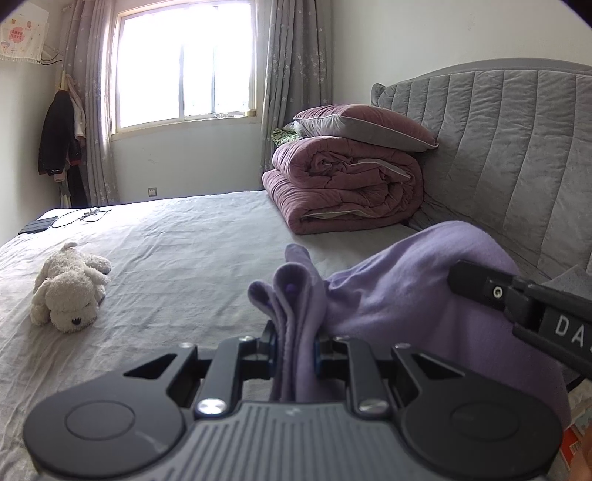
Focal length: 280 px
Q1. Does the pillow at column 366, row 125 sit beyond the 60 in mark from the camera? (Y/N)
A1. N

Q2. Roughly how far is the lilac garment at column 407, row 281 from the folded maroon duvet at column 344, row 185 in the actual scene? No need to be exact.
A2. around 30 in

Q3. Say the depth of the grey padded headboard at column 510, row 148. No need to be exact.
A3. around 21 in

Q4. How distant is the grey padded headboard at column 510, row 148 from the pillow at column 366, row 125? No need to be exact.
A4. around 18 in

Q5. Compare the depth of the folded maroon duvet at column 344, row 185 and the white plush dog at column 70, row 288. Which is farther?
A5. the folded maroon duvet

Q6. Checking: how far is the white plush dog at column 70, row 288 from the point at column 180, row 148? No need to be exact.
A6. around 83 in

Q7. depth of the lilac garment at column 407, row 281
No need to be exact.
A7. around 6 in

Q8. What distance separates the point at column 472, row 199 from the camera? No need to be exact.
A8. around 27 in

